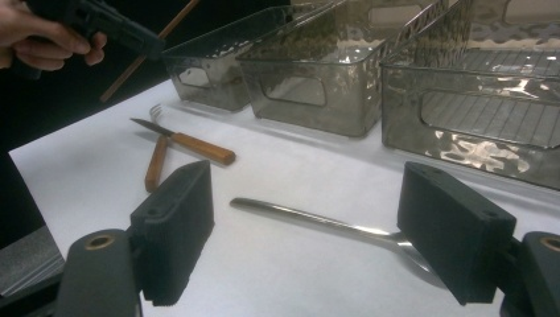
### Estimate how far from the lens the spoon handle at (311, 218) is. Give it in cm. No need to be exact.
Roughly 21 centimetres from the viewpoint.

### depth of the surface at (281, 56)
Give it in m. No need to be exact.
About 0.38 metres from the camera.

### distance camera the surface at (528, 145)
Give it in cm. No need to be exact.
Its depth is about 18 centimetres.

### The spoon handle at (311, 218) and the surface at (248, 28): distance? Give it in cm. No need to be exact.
That's roughly 45 centimetres.

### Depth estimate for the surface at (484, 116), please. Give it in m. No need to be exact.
I'd say 0.20 metres.

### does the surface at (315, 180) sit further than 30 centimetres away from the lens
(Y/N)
N

